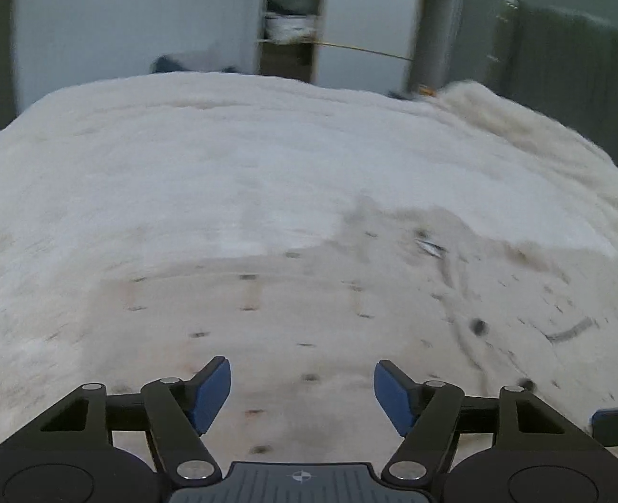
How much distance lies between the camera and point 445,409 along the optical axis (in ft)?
0.257

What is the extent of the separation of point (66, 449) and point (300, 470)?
48 mm

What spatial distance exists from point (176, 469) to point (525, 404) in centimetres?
8.6

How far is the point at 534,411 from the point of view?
72mm

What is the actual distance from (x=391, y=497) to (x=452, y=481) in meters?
0.013

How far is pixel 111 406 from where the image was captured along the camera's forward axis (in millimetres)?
76

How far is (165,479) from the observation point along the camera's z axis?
53mm

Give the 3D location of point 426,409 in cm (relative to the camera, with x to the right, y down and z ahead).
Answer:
(3.0, 3.9, 7.9)

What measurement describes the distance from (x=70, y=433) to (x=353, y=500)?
0.060m

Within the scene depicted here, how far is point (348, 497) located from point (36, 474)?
0.058 m

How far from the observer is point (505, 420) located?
2.72 inches

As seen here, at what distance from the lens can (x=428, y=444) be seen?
0.208 ft

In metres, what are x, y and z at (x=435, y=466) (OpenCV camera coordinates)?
(0.024, 0.040, 0.056)

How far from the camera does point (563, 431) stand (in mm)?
60

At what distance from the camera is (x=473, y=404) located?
82 millimetres

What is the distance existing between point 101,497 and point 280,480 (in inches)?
1.27

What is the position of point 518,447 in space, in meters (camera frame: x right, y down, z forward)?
(0.044, 0.040, 0.056)

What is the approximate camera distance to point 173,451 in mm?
59
